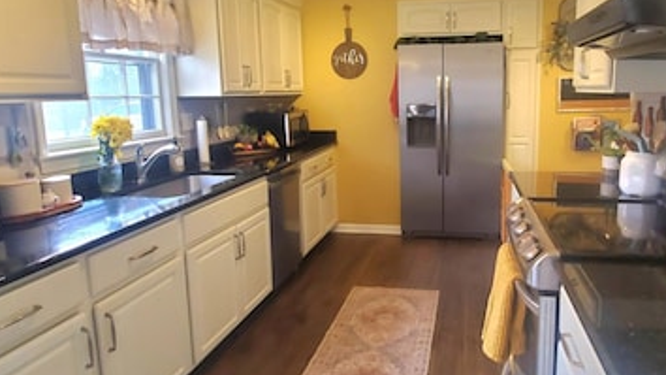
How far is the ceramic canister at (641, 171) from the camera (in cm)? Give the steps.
Endpoints: (639, 151), (639, 197)
True span ~ 19.4 cm
Span in pixels = 197 - 151 = 46 px
Focal length ~ 480 px
Depth = focal length * true span / span in pixels = 480 * 19.4 / 46 = 202.4 cm
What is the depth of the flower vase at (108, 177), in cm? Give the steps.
Endpoints: (113, 156), (113, 193)
True span ~ 17.4 cm
Span in pixels = 193 - 156 = 37 px
Depth = focal length * true span / span in pixels = 480 * 17.4 / 37 = 225.7 cm
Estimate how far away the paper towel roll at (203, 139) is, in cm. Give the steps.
Endpoints: (200, 116), (205, 169)
True span ~ 34.4 cm
Span in pixels = sqrt((205 - 200)**2 + (169 - 116)**2) = 53 px
Depth = focal length * true span / span in pixels = 480 * 34.4 / 53 = 311.5 cm
